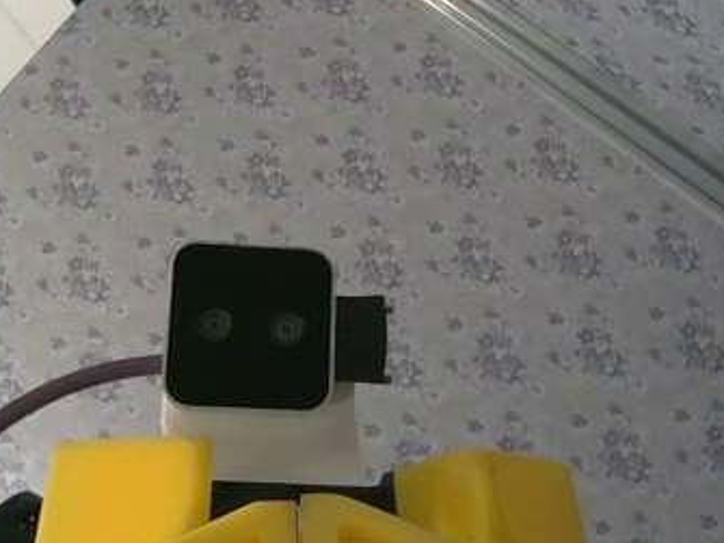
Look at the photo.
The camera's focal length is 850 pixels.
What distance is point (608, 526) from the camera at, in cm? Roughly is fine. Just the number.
73
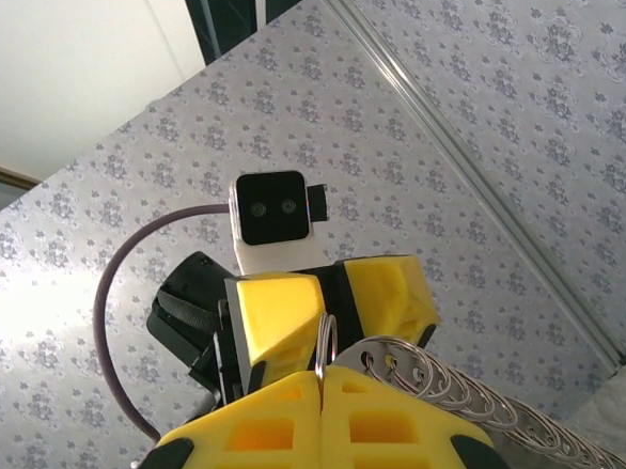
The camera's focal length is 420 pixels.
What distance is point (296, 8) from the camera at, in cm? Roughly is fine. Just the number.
82
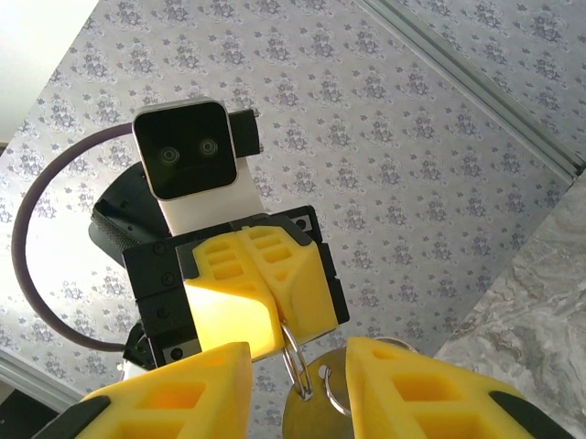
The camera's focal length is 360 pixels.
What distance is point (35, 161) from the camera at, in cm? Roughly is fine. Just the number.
70
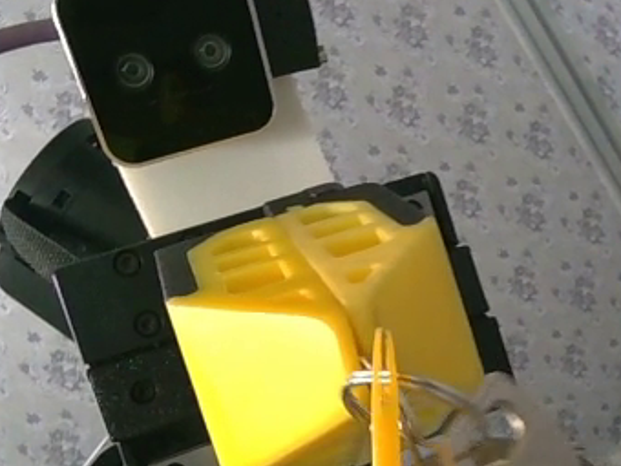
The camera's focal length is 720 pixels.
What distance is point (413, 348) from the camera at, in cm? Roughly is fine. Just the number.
11
